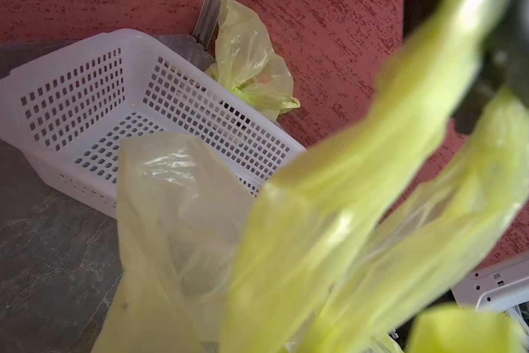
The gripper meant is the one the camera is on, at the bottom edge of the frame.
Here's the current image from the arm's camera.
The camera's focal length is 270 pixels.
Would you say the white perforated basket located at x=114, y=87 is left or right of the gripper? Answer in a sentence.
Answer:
Relative to my fingers, the white perforated basket located at x=114, y=87 is on my left.
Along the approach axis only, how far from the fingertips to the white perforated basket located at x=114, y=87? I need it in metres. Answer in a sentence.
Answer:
The white perforated basket located at x=114, y=87 lies ahead of the gripper tips, along the gripper axis, by 0.356 metres.
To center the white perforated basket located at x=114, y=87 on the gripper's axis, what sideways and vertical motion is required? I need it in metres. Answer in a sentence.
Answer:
The sideways and vertical offset from the gripper's axis to the white perforated basket located at x=114, y=87 is 0.257 metres to the left and 0.045 metres up.
